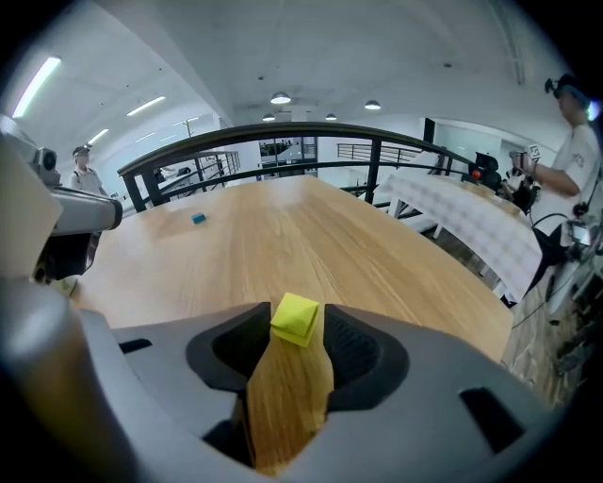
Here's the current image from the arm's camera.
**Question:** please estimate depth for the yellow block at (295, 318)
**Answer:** 4.0 in

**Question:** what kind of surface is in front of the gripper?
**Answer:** a light wooden tabletop

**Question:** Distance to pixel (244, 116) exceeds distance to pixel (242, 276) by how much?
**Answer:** 167.0 in

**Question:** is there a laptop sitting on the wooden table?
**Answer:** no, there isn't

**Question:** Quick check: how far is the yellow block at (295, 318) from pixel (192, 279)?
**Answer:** 6.3 in

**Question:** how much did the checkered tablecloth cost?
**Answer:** can't tell from the photo

